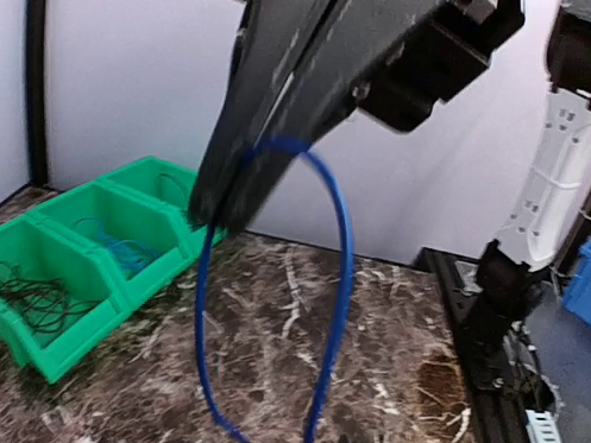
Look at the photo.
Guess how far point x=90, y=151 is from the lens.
It's 65.7 centimetres away.
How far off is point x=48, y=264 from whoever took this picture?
Close to 41.5 centimetres.
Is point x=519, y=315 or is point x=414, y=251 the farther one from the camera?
Point x=414, y=251 lies farther out.
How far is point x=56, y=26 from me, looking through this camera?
That's 54.8 centimetres.
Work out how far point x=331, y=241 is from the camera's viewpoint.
Around 70.4 centimetres.
